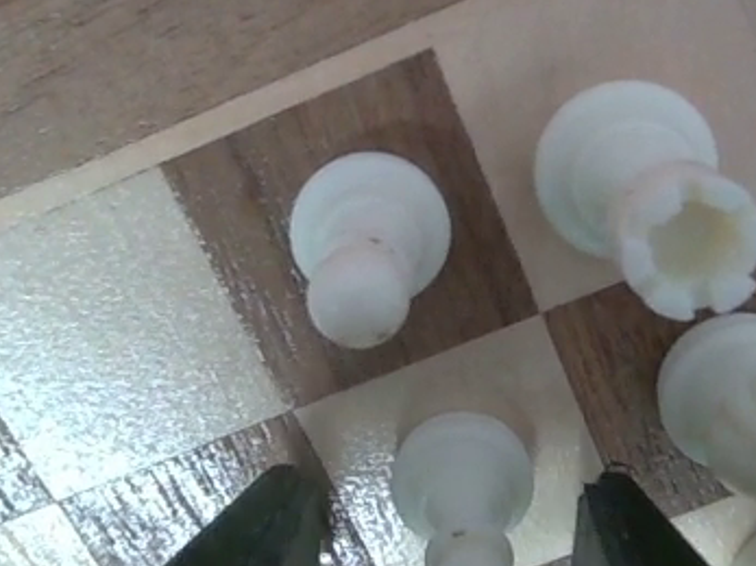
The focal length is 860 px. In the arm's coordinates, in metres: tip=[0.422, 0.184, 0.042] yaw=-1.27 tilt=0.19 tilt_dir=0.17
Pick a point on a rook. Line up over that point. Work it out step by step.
Rook: pixel (645, 181)
Spot straight below the gripper: (454, 518)
Offset right in the picture: about 0.014 m
Offset up in the picture: about 0.044 m
Picture right, in the arm's axes = (cos(yaw), sin(yaw)) = (cos(-1.27), sin(-1.27)) = (0.296, -0.955)
Picture up, in the arm's axes = (-sin(yaw), cos(yaw)) = (0.955, 0.296)
Move = offset right * picture right + offset up * picture up = 0.014 * (0.296, -0.955) + 0.044 * (0.955, 0.296) = (0.046, 0.000) m
New position = tip + move = (0.422, 0.184) + (0.046, 0.000) = (0.468, 0.184) m
Length of the move = sqrt(0.046^2 + 0.000^2) = 0.046 m
Already lined up (within 0.02 m)? 0.046 >= 0.02, so no
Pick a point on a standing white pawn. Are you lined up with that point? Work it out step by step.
Standing white pawn: pixel (467, 508)
Spot straight below the gripper: (454, 518)
Offset right in the picture: about 0.002 m
Offset up in the picture: about 0.006 m
Picture right, in the arm's axes = (cos(yaw), sin(yaw)) = (cos(-1.27), sin(-1.27)) = (0.296, -0.955)
Picture up, in the arm's axes = (-sin(yaw), cos(yaw)) = (0.955, 0.296)
Move = offset right * picture right + offset up * picture up = 0.002 * (0.296, -0.955) + 0.006 * (0.955, 0.296) = (0.006, 0.000) m
New position = tip + move = (0.422, 0.184) + (0.006, 0.000) = (0.428, 0.184) m
Length of the move = sqrt(0.006^2 + 0.000^2) = 0.006 m
Lined up (within 0.02 m)? 0.006 < 0.02, so yes
